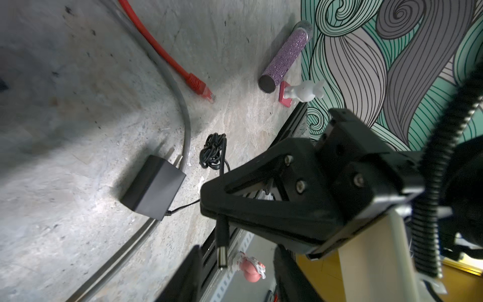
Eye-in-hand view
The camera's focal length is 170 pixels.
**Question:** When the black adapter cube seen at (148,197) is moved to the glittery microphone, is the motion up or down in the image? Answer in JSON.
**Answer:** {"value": "up"}

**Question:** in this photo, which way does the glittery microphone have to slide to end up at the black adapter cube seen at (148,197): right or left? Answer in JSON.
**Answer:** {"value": "left"}

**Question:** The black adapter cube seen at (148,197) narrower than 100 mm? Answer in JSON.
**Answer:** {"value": true}

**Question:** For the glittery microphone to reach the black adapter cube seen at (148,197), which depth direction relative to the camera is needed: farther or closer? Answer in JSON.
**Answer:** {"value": "closer"}

